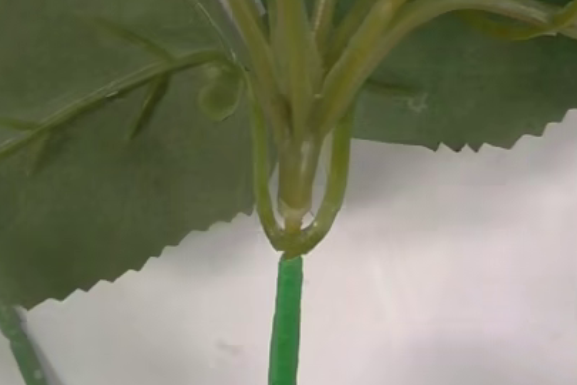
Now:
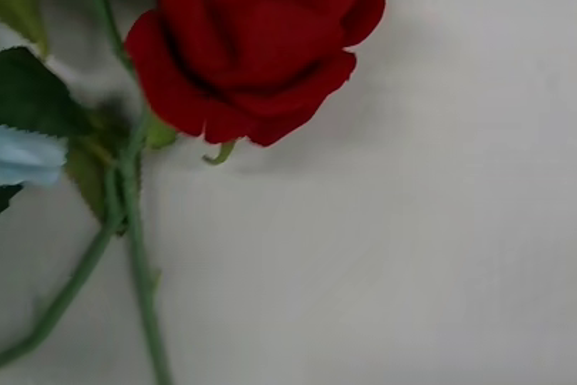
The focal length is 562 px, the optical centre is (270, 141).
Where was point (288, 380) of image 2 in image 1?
[173, 313]
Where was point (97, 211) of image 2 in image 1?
out of view
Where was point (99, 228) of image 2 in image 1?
out of view
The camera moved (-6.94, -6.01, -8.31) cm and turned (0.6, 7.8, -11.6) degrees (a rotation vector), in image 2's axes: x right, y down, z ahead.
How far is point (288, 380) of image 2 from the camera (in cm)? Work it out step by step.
In image 1: (173, 313)
Lens distortion: small
With the camera's turn undone = (173, 313) rotated by (-0.6, -7.8, 11.6) degrees = (57, 294)
Parallax in x = 57 - 288 = -231 px
Pixels from centre = 57 - 270 = -213 px
Depth = (focal length * move right - pixels from centre * move ahead) / parallax = (562 * (-6.94) - (-213) * (-8.31)) / (-231) = (-3900.28 - 1770.03) / (-231) = -5670.31 / (-231) = 24.5 cm
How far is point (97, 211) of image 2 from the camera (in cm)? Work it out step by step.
In image 1: out of view, so can't triangulate
Depth by eye ~ 23.4 cm
